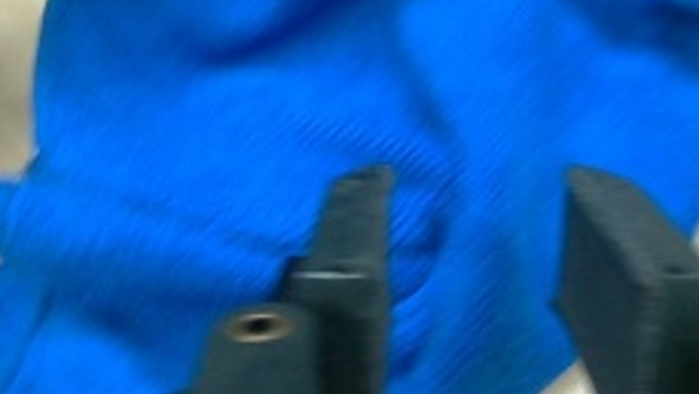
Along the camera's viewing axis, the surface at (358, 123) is 7.2 inches out.
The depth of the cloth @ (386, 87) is 7.4 inches.
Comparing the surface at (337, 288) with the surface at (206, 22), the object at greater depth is the surface at (206, 22).
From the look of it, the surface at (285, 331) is 2.7 inches from the camera.
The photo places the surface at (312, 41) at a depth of 7.8 inches.
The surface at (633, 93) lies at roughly 7.1 inches from the camera.
